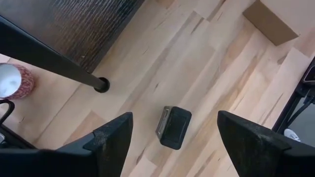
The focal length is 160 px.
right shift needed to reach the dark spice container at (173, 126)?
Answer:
yes
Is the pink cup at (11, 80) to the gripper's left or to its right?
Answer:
left
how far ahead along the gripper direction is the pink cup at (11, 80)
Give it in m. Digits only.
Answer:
0.145
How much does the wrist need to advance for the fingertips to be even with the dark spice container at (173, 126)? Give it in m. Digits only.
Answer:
0.099
